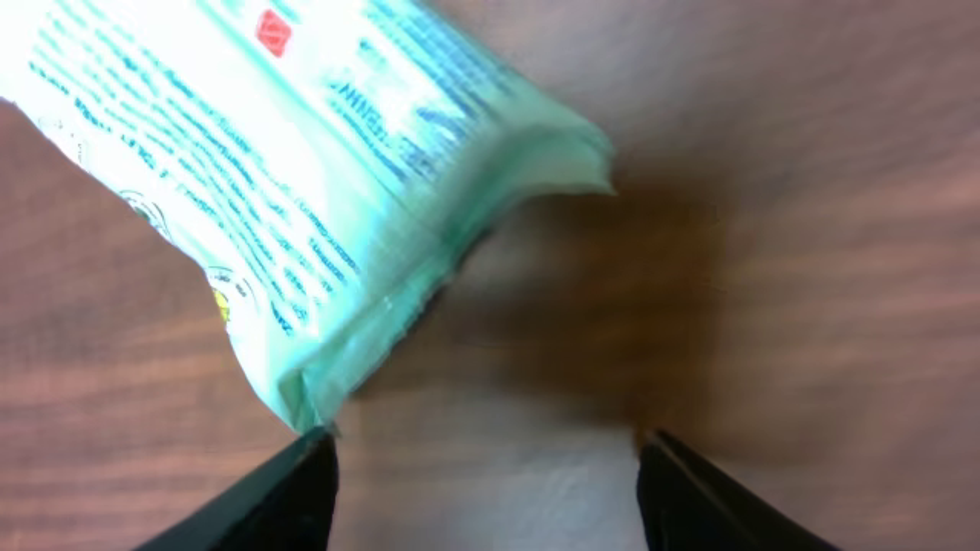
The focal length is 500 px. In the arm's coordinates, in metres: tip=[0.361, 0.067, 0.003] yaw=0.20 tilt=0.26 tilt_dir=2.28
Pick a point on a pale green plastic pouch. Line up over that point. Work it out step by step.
Pale green plastic pouch: at (311, 132)
Spot straight below the gripper: (492, 423)
Gap right in the image ≈ -0.034 m
Gap up in the image ≈ 0.060 m
Image right, in the arm's axes = (cos(yaw), sin(yaw)) = (cos(0.20), sin(0.20)) = (0.980, 0.199)
Image up, in the arm's axes = (-sin(yaw), cos(yaw)) = (-0.199, 0.980)
Move = gap right * image right + gap up * image up = -0.034 * (0.980, 0.199) + 0.060 * (-0.199, 0.980) = (-0.045, 0.052) m
Goal = tip + move = (0.361, 0.067) + (-0.045, 0.052) = (0.316, 0.119) m
Distance to move = sqrt((-0.045)^2 + 0.052^2) = 0.069 m
Lined up already (within 0.02 m)? 0.069 >= 0.02, so no
